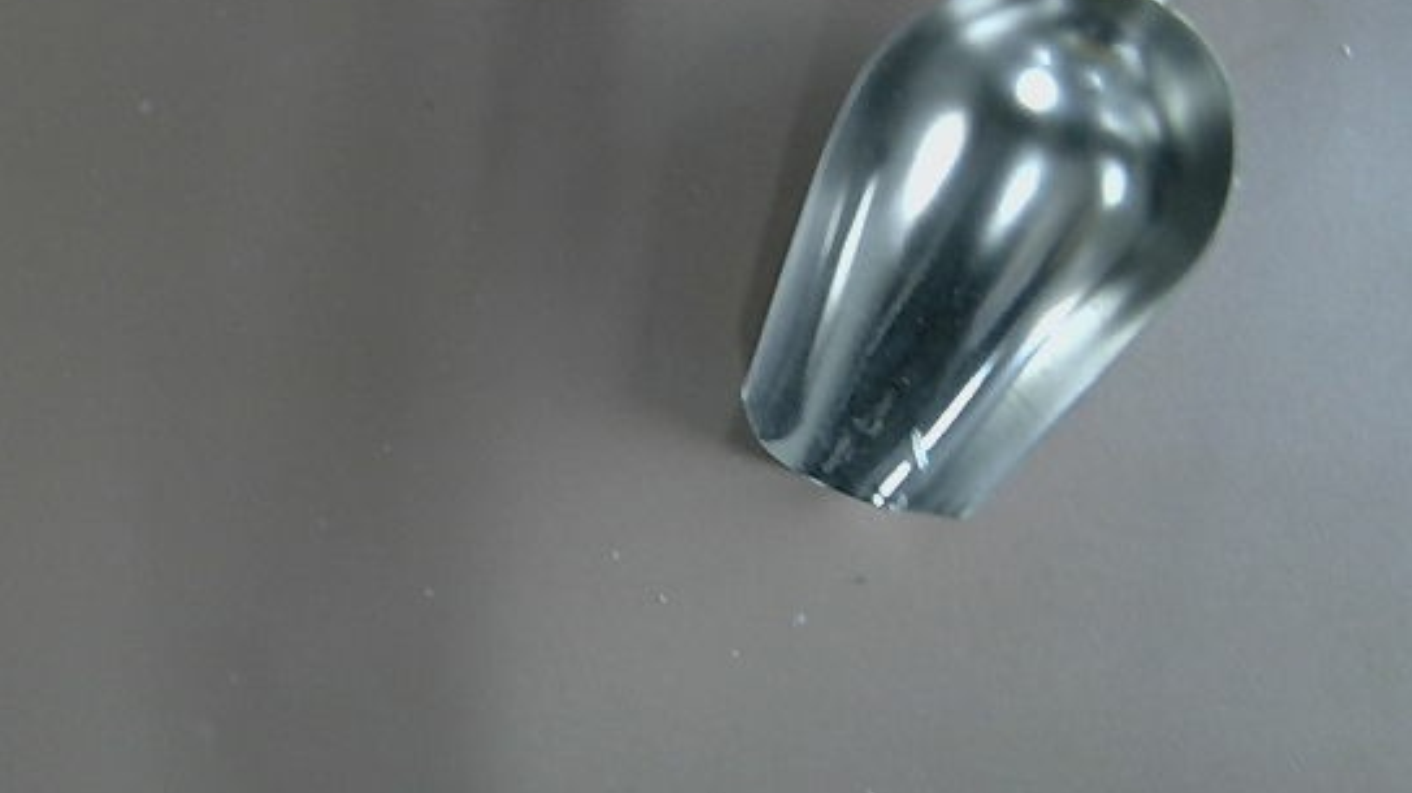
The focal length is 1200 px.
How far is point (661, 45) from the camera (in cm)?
33.0
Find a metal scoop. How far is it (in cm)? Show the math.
Pixel: (1020, 188)
Endpoints: (928, 13), (1209, 235)
Span in pixels = √((1209 - 928)² + (235 - 13)²) = 358 px
Real span ≈ 8.9 cm
Distance from the camera = focal length · real span / span in pixels = 1200 · 8.9 / 358 = 29.8 cm
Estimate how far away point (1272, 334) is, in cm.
33.9
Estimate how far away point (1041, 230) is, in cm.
31.0
